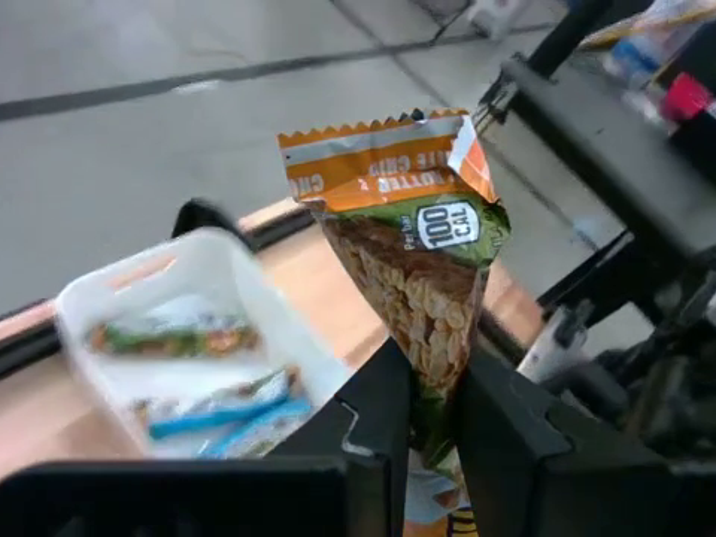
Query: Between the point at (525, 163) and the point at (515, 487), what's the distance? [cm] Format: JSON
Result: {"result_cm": 293.3}
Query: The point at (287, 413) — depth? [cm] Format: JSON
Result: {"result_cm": 38.1}
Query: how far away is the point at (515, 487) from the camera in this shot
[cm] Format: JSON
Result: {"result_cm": 6.4}
